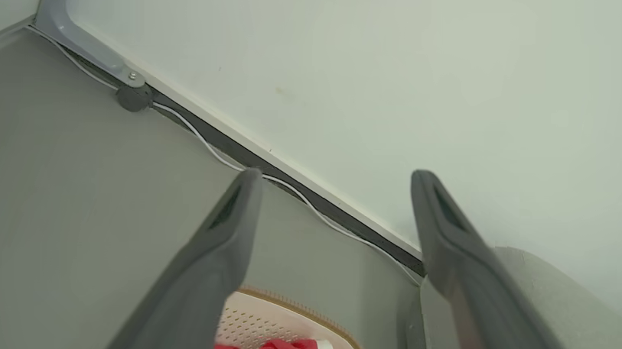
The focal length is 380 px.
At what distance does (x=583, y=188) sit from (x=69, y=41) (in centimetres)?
96.8

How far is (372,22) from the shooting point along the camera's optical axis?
56.2 centimetres

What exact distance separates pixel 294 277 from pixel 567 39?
1.941 ft

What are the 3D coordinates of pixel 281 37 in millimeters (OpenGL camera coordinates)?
(-46, 220, -593)

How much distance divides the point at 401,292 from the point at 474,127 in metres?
0.403

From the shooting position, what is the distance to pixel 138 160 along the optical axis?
24.09 inches

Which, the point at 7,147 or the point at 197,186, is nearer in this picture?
the point at 7,147

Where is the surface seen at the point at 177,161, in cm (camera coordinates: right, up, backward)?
(-23.3, 2.3, -65.7)

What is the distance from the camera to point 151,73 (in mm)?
653

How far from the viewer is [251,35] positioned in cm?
59.6

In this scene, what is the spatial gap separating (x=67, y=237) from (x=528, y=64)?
2.343 feet

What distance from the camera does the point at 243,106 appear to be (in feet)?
2.248

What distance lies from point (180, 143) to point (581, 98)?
703mm

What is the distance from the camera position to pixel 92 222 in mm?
512

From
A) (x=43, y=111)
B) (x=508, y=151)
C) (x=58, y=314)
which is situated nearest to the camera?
(x=58, y=314)

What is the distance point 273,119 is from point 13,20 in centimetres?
41.3

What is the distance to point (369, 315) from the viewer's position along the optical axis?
737 mm

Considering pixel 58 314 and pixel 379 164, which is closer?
pixel 58 314

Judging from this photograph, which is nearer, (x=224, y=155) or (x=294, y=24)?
(x=294, y=24)

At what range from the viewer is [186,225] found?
599 mm

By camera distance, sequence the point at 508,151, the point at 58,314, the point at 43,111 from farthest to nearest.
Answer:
the point at 508,151 > the point at 43,111 > the point at 58,314

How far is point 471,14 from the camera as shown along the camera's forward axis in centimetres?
53.8

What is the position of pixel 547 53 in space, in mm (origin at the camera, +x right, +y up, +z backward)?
(371, 190, -560)
